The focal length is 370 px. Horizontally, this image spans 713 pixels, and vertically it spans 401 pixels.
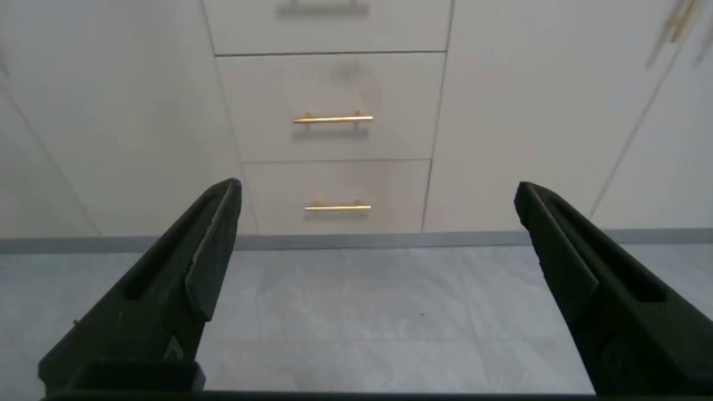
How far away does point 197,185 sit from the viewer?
833mm
